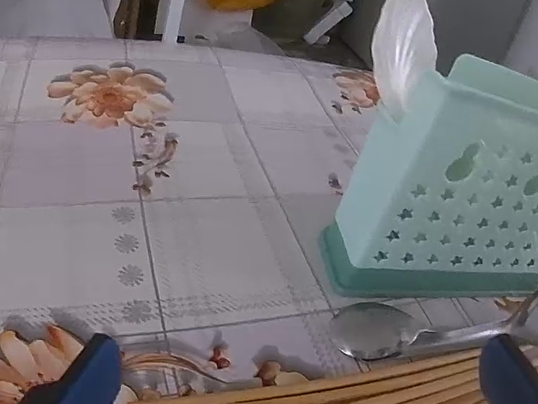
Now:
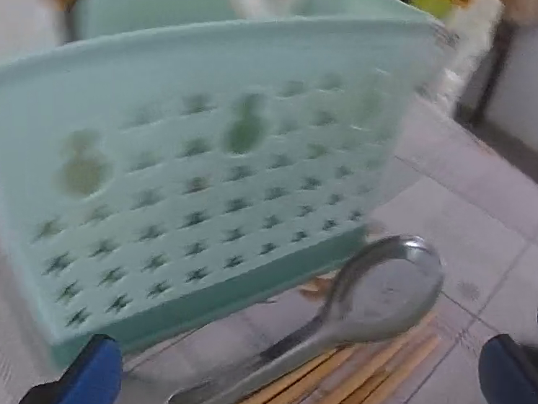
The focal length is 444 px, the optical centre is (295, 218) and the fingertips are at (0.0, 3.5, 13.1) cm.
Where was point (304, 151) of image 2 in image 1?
out of view
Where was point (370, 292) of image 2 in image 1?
out of view
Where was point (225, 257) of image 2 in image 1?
[476, 256]
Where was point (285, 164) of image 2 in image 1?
out of view
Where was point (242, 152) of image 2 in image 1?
[526, 194]
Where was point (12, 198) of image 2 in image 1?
[419, 163]
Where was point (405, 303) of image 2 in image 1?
out of view
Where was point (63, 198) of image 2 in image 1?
[441, 177]
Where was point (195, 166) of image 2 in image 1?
[503, 190]
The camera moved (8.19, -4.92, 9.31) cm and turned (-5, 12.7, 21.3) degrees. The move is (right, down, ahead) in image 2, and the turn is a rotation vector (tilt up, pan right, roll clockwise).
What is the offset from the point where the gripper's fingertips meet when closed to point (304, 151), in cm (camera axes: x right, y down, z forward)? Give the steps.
Same point in image 1: out of view, so can't triangulate
Depth by eye ≈ 17.7 cm
Right of the camera = (x − centre x) × depth / focal length = (304 − 295) × 17.7 / 444 = 0.4 cm
Down from the camera = (y − centre y) × depth / focal length = (151 − 218) × 17.7 / 444 = -2.7 cm
Offset = (right, down, depth) − fingertips = (0.4, -2.7, 17.7) − (0.0, 3.5, 13.1) = (0.4, -6.2, 4.6) cm
Would closing now pinch that exact spot? no
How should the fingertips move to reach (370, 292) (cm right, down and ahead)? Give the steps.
Same point in image 1: out of view, so can't triangulate
Depth by eye ≈ 21.2 cm
Right of the camera = (x − centre x) × depth / focal length = (370 − 295) × 21.2 / 444 = 3.6 cm
Down from the camera = (y − centre y) × depth / focal length = (292 − 218) × 21.2 / 444 = 3.5 cm
Offset = (right, down, depth) − fingertips = (3.6, 3.5, 21.2) − (0.0, 3.5, 13.1) = (3.6, 0.0, 8.1) cm
Would closing now pinch that exact spot? no
